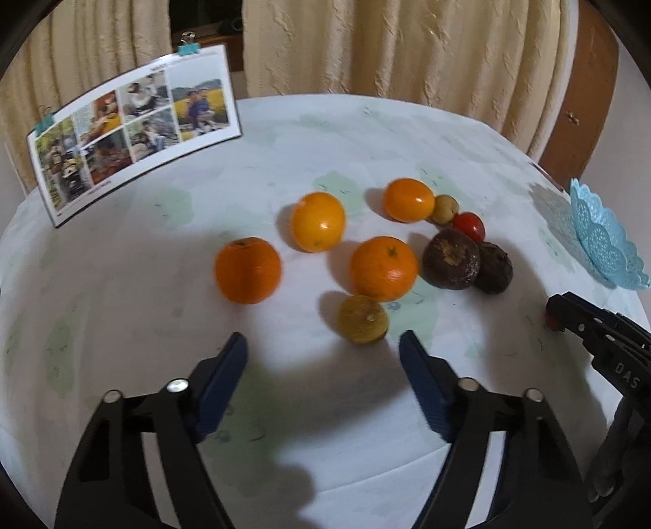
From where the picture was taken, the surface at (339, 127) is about 318 mm away.
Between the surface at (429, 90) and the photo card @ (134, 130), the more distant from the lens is the surface at (429, 90).
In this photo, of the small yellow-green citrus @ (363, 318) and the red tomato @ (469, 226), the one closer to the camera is the small yellow-green citrus.
